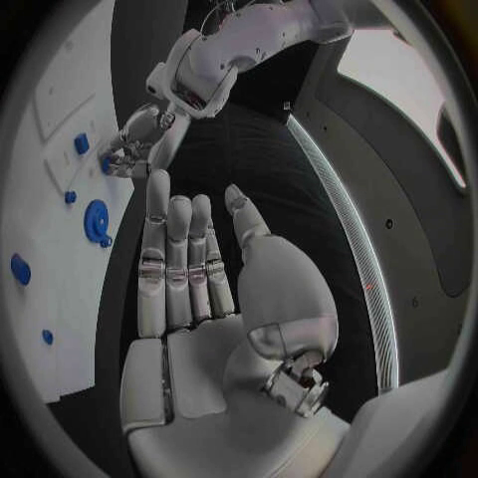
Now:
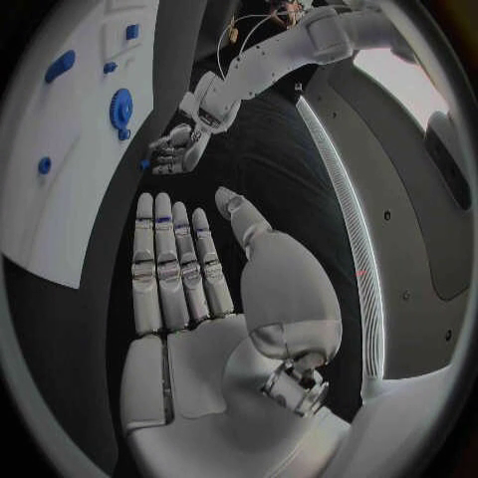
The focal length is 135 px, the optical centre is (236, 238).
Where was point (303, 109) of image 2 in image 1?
[294, 128]
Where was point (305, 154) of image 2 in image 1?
[301, 178]
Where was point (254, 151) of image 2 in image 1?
[249, 189]
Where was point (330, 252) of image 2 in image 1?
[335, 277]
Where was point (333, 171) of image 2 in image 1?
[331, 189]
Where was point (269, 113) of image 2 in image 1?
[261, 141]
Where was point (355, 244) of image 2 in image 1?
[359, 260]
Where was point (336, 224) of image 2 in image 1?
[339, 245]
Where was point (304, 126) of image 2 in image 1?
[297, 147]
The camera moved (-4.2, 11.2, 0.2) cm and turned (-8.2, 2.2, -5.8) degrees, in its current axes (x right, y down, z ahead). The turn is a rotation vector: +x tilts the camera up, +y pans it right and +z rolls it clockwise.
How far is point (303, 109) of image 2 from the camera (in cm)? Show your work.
In image 1: (294, 128)
Lens distortion: too large to triangulate
Depth by eye ≈ 201.1 cm
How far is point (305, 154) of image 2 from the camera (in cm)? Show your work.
In image 1: (301, 178)
Lens distortion: too large to triangulate
Depth by eye ≈ 142.2 cm
